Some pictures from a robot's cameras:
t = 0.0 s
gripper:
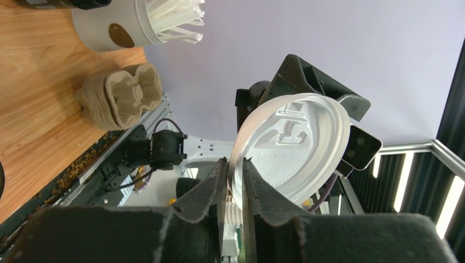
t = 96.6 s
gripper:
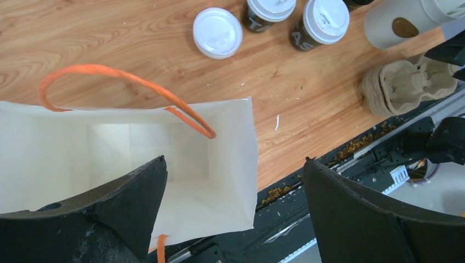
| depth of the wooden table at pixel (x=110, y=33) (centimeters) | 41.8 |
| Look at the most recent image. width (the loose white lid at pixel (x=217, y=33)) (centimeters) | 9.2 |
